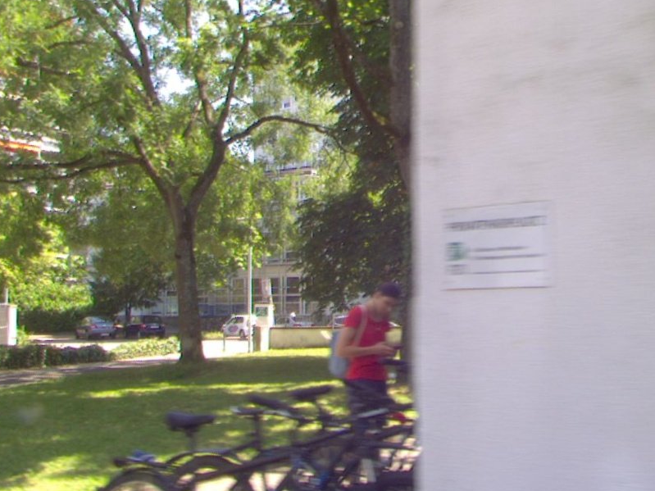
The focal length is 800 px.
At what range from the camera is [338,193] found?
26.1 m

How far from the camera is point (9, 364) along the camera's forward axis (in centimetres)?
2200

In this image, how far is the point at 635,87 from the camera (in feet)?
8.28

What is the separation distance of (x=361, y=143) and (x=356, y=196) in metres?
1.46

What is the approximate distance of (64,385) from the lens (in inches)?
611

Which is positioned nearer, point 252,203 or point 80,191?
point 80,191

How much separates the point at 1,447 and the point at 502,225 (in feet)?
23.2

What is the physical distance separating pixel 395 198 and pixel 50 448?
44.1ft

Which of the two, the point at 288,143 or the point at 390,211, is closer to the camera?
the point at 390,211

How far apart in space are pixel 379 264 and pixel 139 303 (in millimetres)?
43020

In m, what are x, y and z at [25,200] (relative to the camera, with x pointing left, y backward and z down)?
(7.16, -20.72, -1.01)

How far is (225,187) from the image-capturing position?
25.2 m

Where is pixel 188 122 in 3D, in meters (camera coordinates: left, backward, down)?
(3.96, -24.56, -3.43)

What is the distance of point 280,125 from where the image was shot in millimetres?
21788

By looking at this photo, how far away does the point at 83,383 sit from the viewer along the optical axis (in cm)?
1642

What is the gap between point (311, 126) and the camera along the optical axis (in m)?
22.7

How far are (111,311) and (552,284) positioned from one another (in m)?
60.8

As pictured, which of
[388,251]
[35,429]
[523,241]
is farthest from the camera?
[388,251]

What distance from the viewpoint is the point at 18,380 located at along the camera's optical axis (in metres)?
17.4

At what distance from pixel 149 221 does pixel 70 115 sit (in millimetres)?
7111

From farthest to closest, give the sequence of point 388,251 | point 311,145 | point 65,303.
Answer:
point 65,303
point 311,145
point 388,251

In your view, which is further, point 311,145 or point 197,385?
point 311,145

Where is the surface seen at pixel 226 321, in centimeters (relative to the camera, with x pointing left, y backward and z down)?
(713, -6002, 539)
